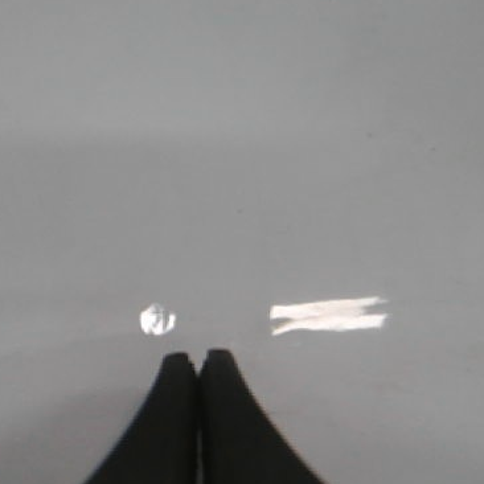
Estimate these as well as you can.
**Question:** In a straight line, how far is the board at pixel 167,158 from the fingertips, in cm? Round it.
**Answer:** 6

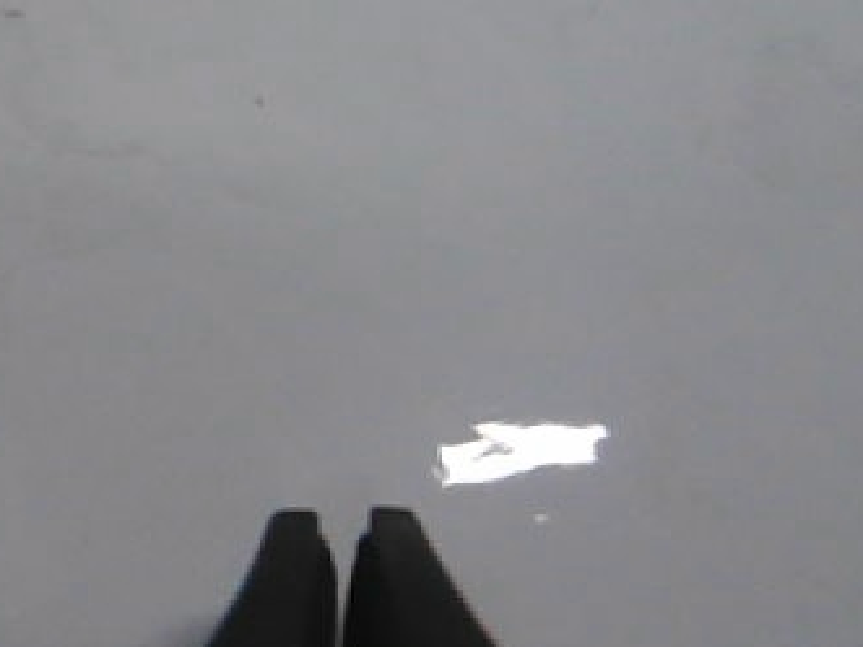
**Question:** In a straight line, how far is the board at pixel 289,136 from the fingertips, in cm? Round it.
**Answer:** 6

